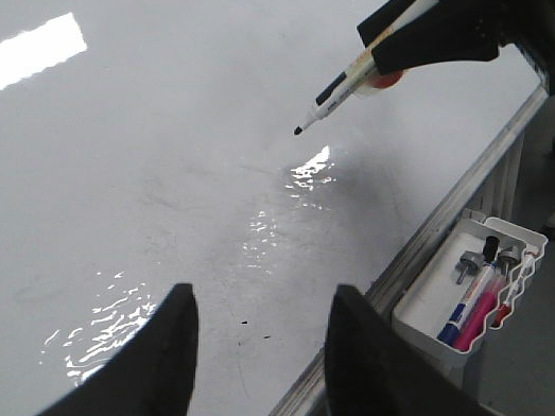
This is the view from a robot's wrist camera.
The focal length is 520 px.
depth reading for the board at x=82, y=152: 329 mm
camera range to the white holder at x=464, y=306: 605 mm
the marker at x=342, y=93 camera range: 360 mm
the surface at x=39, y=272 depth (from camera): 299 mm
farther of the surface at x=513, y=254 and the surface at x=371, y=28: The surface at x=513, y=254
